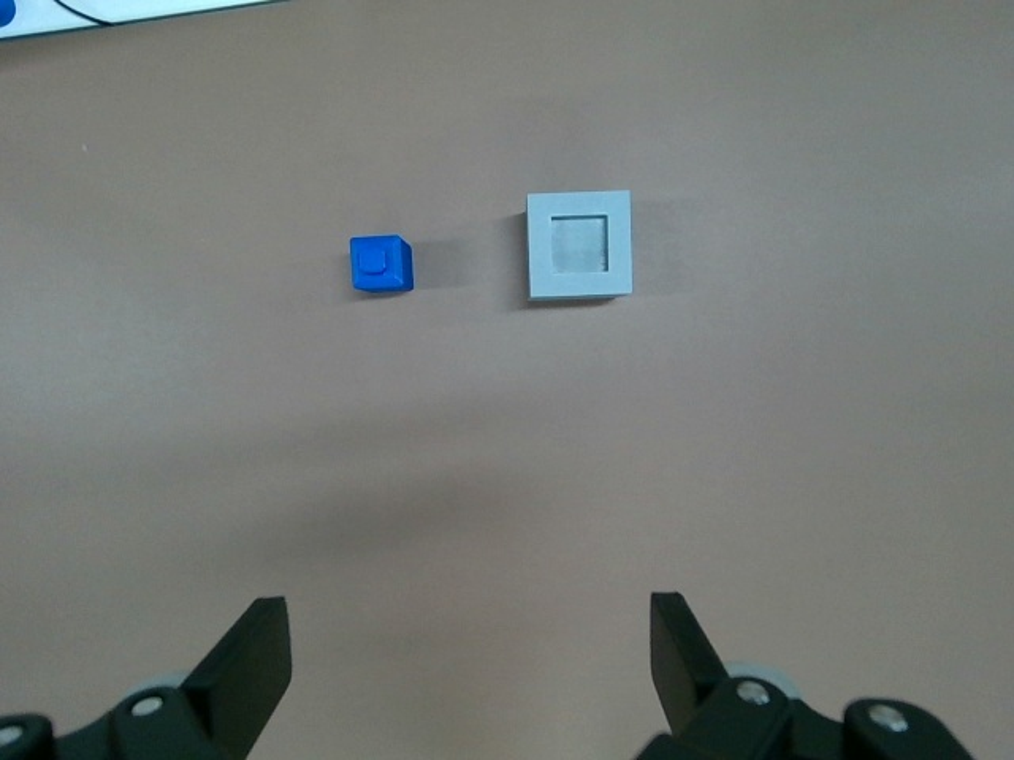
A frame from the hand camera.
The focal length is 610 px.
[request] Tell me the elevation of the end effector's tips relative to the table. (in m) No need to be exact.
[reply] The drop is 0.47 m.
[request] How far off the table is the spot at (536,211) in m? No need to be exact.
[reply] It's 0.08 m up.
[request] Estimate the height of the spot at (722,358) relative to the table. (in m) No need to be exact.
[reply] Its height is 0.00 m.
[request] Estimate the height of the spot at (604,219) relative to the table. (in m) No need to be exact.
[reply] Its height is 0.07 m.
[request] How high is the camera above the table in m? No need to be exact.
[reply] The camera is at 0.62 m.
